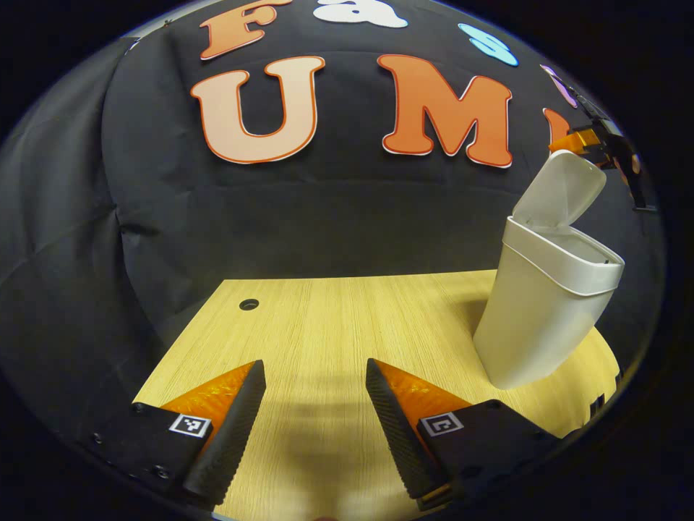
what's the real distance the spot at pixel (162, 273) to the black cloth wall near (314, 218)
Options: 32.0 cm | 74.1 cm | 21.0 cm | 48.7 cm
48.7 cm
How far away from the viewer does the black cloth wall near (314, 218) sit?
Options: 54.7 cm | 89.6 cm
54.7 cm
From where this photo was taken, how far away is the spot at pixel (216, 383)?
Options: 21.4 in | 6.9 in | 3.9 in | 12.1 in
3.9 in
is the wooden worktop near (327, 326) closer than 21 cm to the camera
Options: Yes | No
No
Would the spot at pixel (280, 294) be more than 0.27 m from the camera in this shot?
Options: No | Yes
Yes
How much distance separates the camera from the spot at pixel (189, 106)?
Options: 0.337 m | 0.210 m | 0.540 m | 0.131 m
0.337 m
